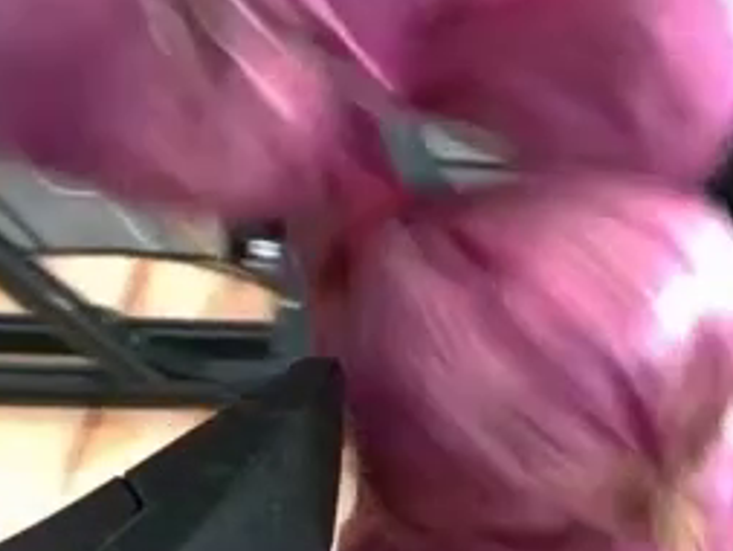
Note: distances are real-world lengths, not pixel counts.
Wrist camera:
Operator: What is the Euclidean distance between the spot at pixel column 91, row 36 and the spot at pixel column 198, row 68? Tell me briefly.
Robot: The distance is about 0.012 m.
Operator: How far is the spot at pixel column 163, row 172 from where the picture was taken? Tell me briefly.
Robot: Around 0.107 m.
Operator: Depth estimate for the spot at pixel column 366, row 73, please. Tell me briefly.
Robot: It's about 0.107 m away.
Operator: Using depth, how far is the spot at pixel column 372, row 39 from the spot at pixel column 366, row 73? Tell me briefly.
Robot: It comes to 0.004 m.
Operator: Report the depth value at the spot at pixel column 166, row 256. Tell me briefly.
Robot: About 0.771 m from the camera.
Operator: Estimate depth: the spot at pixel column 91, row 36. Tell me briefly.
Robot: Its depth is about 0.103 m.
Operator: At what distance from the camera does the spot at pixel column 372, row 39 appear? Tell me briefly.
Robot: Approximately 0.107 m.
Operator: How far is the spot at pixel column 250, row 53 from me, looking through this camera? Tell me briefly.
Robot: I'd say 0.104 m.
